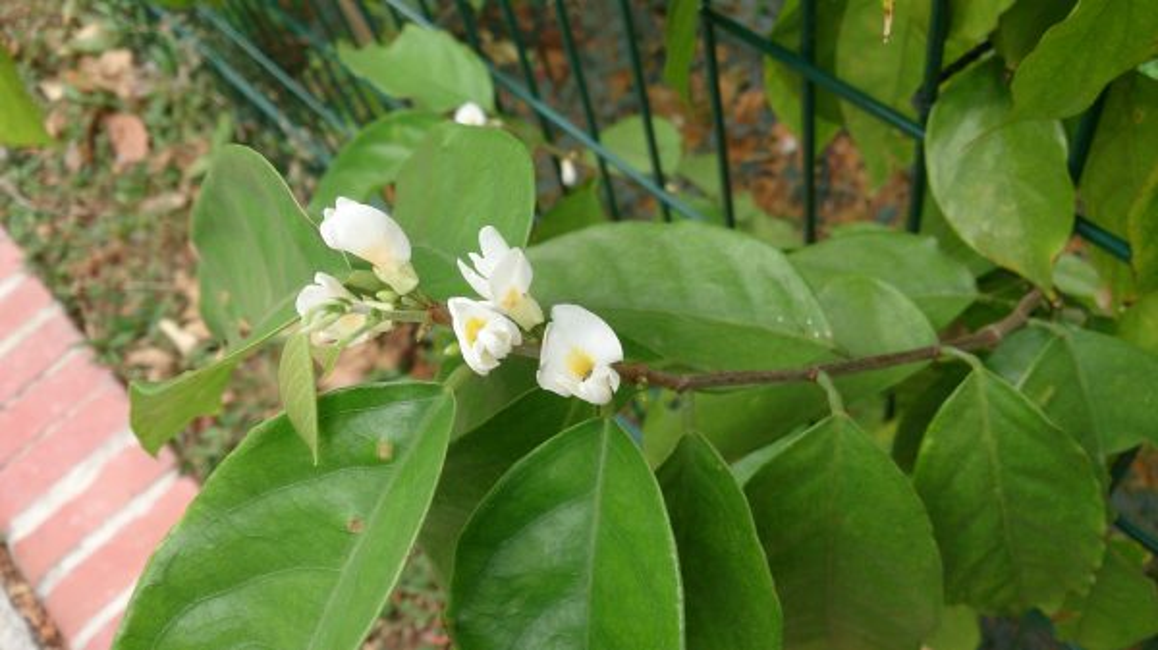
In actual size, the bigger of the flower cluster and the white flower seen at column 502, row 278 is the flower cluster.
A grasp on the green leaf seen at column 688, row 292 requires a jaw opening of about 0.032 meters.
The depth at the green leaf seen at column 688, row 292 is 0.410 meters.
The brown branch seen at column 807, row 371 measures 0.003 meters across.
The camera's distance to the white flower seen at column 502, row 278 comes out to 0.354 meters.
Checking the flower cluster against the brown branch seen at column 807, row 371, the farther from the camera turns out to be the brown branch.
